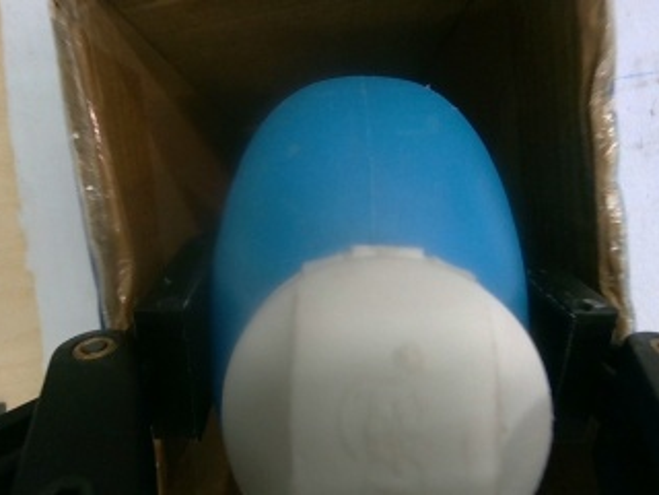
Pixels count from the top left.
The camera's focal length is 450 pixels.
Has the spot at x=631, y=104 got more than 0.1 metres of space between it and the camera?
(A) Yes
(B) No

A

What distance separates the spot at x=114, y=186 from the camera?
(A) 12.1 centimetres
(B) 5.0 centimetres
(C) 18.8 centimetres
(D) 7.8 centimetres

D

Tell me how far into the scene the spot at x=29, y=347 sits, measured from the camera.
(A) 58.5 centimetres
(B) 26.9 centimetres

B

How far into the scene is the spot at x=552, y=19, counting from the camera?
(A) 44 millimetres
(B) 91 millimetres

B

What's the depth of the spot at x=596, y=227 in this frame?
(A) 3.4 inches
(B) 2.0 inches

A

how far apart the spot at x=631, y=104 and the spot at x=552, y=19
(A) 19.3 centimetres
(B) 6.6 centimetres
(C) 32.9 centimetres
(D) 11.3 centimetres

A

